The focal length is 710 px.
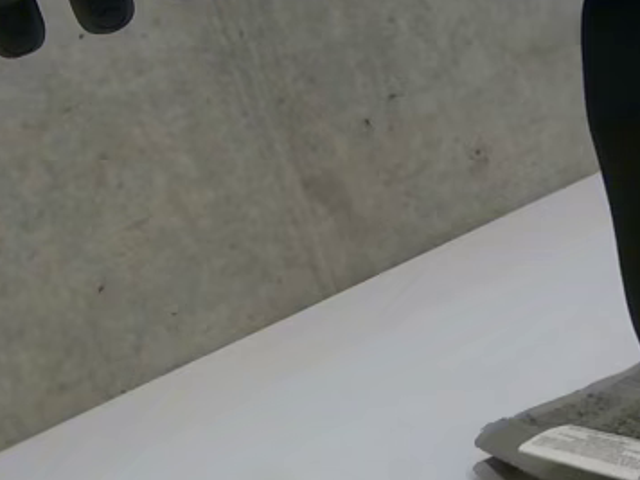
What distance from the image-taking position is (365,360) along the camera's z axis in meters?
0.539

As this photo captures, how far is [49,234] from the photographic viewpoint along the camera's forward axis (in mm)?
633

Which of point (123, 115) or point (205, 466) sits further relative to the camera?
point (123, 115)

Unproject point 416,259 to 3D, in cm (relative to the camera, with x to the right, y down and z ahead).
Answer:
(10.2, 2.1, 74.5)

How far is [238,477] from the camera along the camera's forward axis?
17.22 inches

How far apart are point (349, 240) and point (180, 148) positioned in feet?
0.638

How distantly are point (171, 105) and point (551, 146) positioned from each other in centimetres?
43.0

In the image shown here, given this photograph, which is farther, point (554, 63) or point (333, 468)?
point (554, 63)

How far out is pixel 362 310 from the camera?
0.655m

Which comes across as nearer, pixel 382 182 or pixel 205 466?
pixel 205 466

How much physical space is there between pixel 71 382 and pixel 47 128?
0.231 m

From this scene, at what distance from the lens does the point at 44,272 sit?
0.634 m

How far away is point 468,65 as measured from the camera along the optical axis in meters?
0.766

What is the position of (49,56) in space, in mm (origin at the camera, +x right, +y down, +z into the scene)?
(-239, -162, 624)

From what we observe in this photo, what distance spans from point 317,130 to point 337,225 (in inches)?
3.88

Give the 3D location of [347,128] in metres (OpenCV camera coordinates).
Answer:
(0.029, -0.114, 0.724)

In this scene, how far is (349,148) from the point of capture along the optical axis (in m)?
0.726

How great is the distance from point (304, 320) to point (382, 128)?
21.7 centimetres

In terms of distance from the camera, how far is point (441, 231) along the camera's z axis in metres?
0.767

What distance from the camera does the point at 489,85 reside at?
77.7cm

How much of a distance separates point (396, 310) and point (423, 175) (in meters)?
0.189
